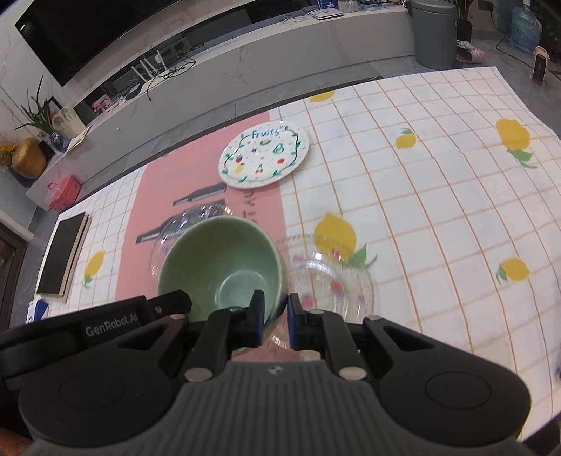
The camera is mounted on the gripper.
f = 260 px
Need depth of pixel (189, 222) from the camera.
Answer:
About 14.7 inches.
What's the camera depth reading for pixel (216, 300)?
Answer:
About 7.2 inches.
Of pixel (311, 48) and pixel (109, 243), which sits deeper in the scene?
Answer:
Pixel (311, 48).
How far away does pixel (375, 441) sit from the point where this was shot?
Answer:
About 1.4 inches.
